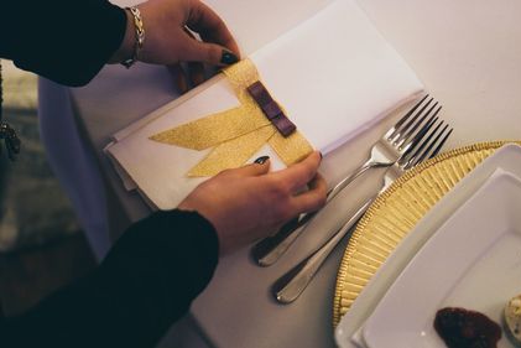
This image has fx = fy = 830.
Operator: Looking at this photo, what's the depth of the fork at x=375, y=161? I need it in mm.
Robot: roughly 672 mm
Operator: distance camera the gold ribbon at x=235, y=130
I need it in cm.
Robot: roughly 66.7 cm
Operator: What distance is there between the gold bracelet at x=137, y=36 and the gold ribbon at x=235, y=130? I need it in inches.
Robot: roughly 4.3 in
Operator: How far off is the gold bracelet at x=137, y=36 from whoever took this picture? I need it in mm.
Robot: roughly 668 mm
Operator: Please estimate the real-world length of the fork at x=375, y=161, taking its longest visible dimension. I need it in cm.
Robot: roughly 19.6 cm
